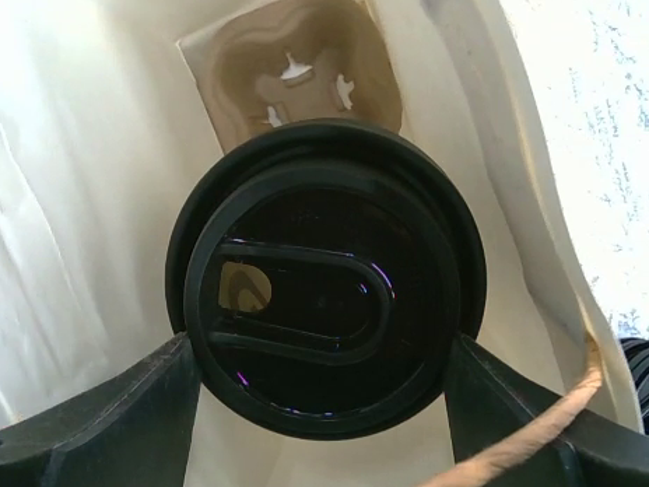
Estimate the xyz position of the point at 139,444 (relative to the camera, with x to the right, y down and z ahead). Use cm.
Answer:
(-3.3, 3.6, 9.5)

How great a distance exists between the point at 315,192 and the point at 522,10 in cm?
37.8

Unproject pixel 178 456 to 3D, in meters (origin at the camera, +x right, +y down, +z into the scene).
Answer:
(-0.033, 0.048, 0.120)

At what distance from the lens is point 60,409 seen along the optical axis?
91mm

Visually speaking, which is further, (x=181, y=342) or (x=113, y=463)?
(x=181, y=342)

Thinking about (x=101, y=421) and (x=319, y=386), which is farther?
(x=319, y=386)

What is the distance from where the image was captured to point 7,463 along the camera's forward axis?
0.194ft

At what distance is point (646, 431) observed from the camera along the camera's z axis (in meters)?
0.378

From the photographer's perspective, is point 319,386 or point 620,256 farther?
point 620,256

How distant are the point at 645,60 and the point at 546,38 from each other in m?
0.098

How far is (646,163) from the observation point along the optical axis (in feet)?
1.507

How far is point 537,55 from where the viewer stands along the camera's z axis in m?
0.435

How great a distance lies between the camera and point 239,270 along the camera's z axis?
14.0 centimetres

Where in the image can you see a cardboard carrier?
[293, 66]

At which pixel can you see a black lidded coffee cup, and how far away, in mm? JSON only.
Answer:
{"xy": [327, 255], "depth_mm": 134}

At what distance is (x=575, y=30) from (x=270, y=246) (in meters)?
0.414

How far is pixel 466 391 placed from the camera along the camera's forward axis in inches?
4.73

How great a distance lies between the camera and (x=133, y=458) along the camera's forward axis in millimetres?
93

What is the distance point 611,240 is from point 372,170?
38.5cm
